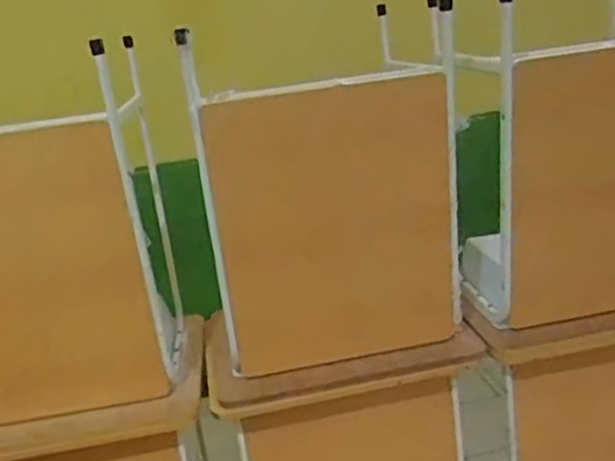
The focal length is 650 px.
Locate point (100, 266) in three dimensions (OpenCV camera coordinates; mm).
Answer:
(-399, 70, 1245)

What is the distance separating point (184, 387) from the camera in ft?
4.777

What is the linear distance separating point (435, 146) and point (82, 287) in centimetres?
83.5

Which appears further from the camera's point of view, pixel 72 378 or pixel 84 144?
pixel 72 378

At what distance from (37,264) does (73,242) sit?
78mm

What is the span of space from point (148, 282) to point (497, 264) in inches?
33.73

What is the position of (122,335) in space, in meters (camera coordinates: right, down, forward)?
(-0.375, 0.213, 1.311)

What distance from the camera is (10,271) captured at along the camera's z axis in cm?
120.3

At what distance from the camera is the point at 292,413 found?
1.449 m

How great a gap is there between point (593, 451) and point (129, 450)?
1.173m

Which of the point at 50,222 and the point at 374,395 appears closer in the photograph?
the point at 50,222

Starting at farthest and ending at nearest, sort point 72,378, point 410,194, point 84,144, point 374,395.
point 410,194 → point 374,395 → point 72,378 → point 84,144

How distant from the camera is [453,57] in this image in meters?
1.541

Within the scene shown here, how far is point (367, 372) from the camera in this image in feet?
4.689

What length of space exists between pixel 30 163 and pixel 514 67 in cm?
94.6

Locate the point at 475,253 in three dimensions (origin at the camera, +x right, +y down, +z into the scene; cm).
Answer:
(43.7, 6.1, 169.0)

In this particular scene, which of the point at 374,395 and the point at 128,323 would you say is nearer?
the point at 128,323

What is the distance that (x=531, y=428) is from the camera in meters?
1.628

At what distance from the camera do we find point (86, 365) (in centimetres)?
130.1

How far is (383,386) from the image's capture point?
142.6cm

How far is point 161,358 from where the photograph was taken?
1.366m

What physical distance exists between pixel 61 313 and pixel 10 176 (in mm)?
282

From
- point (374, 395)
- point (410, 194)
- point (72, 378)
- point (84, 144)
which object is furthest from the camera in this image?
point (410, 194)
